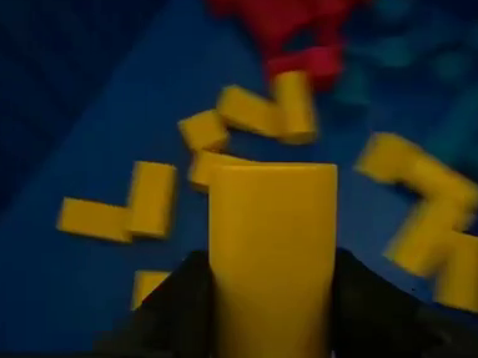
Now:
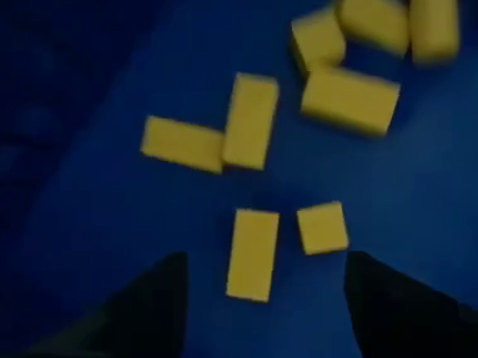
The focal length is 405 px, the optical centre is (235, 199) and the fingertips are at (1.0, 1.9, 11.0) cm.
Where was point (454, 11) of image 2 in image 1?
[308, 106]
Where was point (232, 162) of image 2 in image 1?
[137, 232]
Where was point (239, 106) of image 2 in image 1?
[138, 185]
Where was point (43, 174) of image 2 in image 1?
out of view
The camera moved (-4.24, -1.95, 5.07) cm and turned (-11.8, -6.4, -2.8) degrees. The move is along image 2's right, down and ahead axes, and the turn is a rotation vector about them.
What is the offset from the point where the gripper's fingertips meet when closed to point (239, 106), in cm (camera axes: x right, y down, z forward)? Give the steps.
In image 1: (138, 185)
Lens distortion: small
Without the rotation = (138, 185) rotated by (11.8, 6.4, 2.8) degrees = (186, 97)
Disparity in x = 186 - 239 = -53 px
Pixels from centre = 186 - 235 = -49 px
Depth = (focal length * move right - pixels from centre * move ahead) / disparity = (405 * (-4.24) - (-49) * 5.07) / (-53) = (-1717.2 - (-248.43)) / (-53) = -1468.77 / (-53) = 27.7 cm
Right of the camera = (x - centre x) * depth / focal length = (239 - 235) * 27.7 / 405 = 0.3 cm
Down from the camera = (y - centre y) * depth / focal length = (106 - 199) * 27.7 / 405 = -6.4 cm
Offset = (right, down, depth) - fingertips = (0.3, -6.4, 27.7) - (1.0, 1.9, 11.0) = (-0.7, -8.3, 16.7) cm
If I closed now, would that point be between the fingertips? no
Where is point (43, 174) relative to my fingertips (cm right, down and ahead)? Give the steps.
In image 1: out of view, so can't triangulate
Estimated depth ≈ 30.3 cm
Right of the camera = (x - centre x) * depth / focal length = (43 - 235) * 30.3 / 405 = -14.4 cm
Down from the camera = (y - centre y) * depth / focal length = (174 - 199) * 30.3 / 405 = -1.9 cm
Offset = (right, down, depth) - fingertips = (-14.4, -1.9, 30.3) - (1.0, 1.9, 11.0) = (-15.4, -3.8, 19.3) cm
If I closed now, would that point be between the fingertips? no
